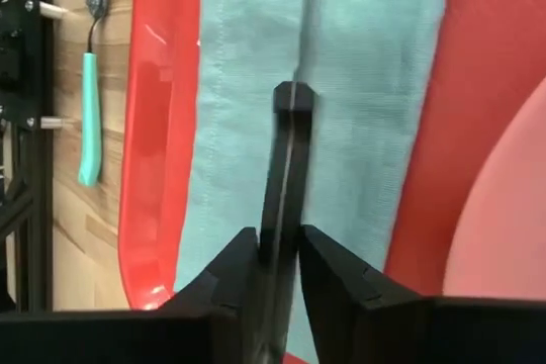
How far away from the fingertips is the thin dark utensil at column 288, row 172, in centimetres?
2.6 cm
